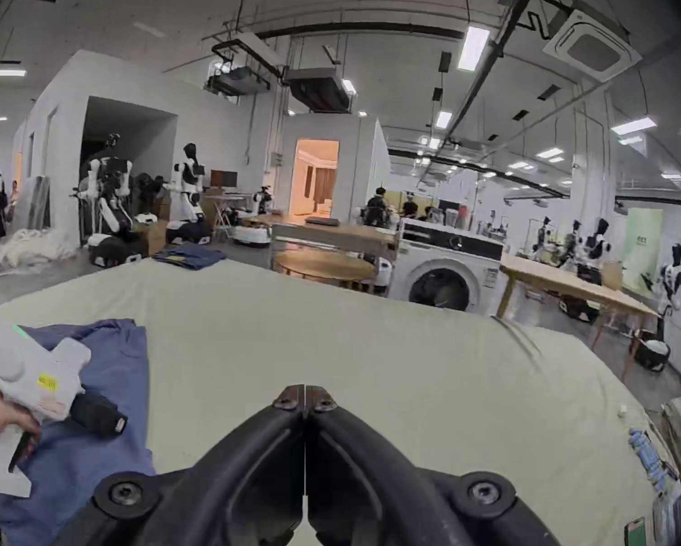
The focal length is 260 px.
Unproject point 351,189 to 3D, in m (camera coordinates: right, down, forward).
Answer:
(0.309, -2.029, 6.121)

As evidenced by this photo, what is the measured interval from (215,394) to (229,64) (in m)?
6.109

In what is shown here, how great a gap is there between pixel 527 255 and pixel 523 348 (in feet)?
20.720

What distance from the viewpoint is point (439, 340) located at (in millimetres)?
706

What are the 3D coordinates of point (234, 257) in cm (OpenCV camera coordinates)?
(-138.9, -20.9, 318.9)

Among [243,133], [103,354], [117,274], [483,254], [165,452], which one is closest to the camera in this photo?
[165,452]

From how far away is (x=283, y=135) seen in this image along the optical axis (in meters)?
5.921

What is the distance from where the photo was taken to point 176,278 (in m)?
0.781

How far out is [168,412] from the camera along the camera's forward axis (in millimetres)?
296

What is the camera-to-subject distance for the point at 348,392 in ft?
1.464

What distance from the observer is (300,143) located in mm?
6109

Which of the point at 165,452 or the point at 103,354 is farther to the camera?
the point at 103,354

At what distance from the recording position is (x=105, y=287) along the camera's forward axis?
585 millimetres

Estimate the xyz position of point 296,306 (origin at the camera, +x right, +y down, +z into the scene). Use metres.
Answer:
(-0.133, 0.104, 0.779)

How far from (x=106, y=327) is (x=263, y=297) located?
18.80 inches

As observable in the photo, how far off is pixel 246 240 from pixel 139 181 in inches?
96.78

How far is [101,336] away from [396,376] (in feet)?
2.122

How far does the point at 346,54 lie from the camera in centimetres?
553.8

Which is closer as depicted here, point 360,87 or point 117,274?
point 117,274

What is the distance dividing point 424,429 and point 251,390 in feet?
1.002

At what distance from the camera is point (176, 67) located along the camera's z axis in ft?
13.585

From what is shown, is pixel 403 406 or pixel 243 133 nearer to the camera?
pixel 403 406

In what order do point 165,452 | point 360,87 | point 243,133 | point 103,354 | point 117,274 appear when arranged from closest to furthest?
1. point 165,452
2. point 103,354
3. point 117,274
4. point 243,133
5. point 360,87
